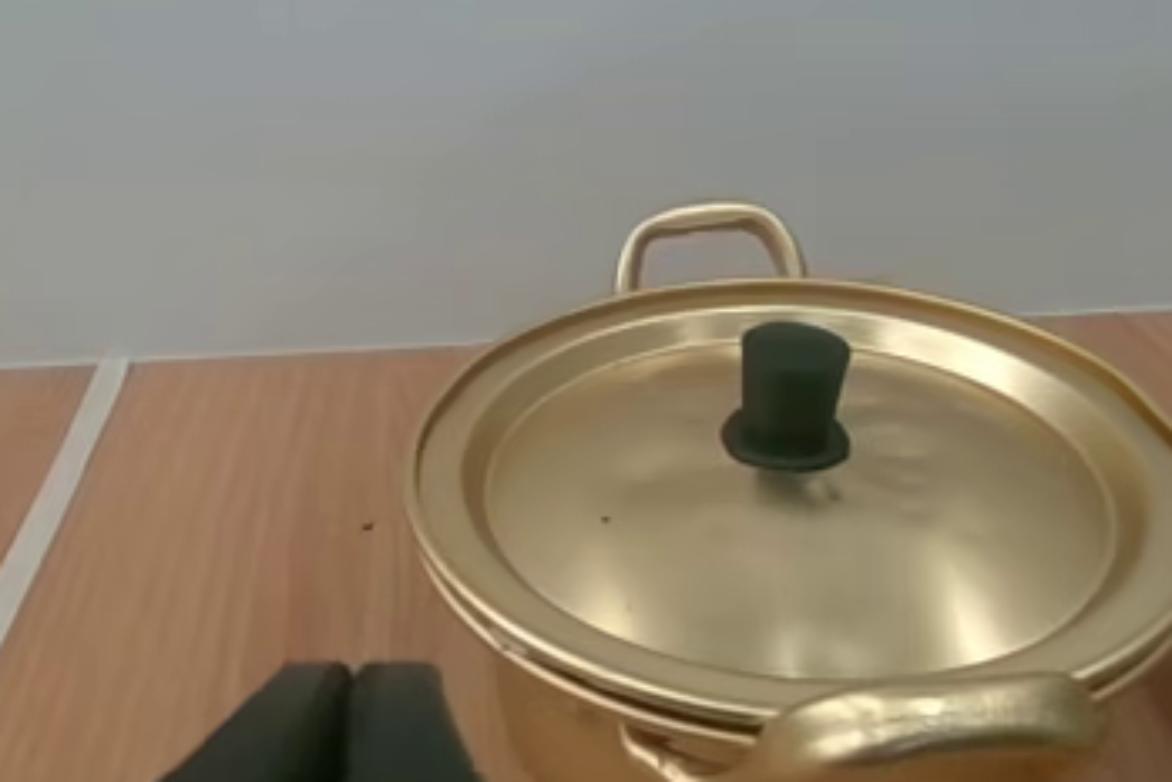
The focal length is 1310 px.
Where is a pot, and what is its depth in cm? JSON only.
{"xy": [814, 555], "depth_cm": 25.0}
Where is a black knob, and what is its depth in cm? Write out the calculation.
Pixel: (790, 431)
Endpoints: (784, 471), (789, 323)
Span in pixels = √((789 − 784)² + (471 − 323)²) = 148 px
True span ≈ 3.1 cm
Distance = focal length × true span / span in pixels = 1310 × 3.1 / 148 = 27.4 cm
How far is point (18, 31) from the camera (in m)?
0.437
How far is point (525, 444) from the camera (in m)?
0.302
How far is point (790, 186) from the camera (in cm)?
46.8
